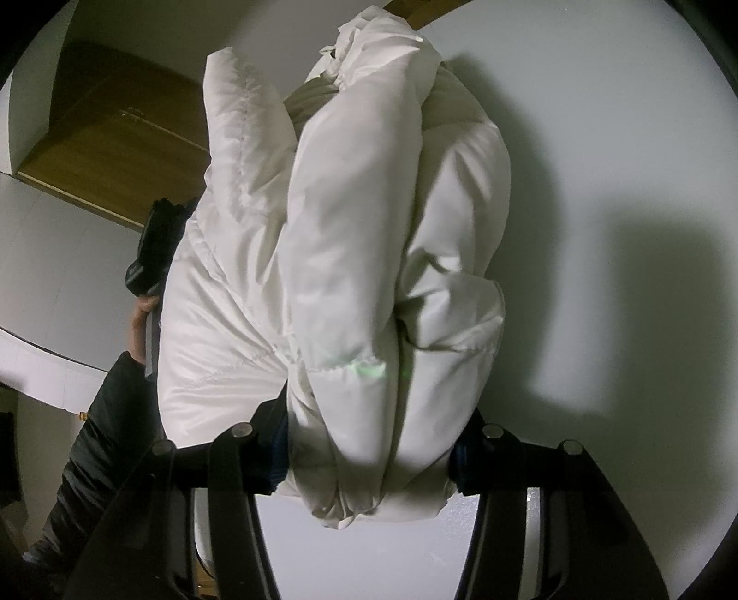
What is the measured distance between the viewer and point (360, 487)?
2.92 inches

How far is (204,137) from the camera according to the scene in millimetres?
1023

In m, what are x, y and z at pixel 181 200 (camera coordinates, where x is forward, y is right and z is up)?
(0.882, -0.727, 0.414)

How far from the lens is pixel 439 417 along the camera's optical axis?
66 mm

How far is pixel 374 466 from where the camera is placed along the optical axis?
0.234ft

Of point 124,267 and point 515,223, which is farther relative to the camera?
point 124,267

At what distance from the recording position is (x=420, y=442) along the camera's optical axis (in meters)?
0.07

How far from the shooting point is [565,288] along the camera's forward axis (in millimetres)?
84

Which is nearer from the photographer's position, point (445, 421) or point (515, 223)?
point (445, 421)

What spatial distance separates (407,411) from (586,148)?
0.13 metres

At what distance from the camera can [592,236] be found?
0.250ft

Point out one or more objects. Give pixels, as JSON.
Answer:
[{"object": "table", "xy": [623, 139]}, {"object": "wooden door", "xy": [111, 125]}, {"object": "jacket", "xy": [351, 259]}]

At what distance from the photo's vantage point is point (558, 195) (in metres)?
0.09

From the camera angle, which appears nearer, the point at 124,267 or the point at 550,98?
the point at 550,98

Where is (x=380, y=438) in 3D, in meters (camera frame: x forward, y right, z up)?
(0.068, 0.004, -0.034)

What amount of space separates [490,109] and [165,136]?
1.38 meters

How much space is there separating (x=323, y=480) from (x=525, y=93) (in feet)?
0.73

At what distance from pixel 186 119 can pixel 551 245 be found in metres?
1.57
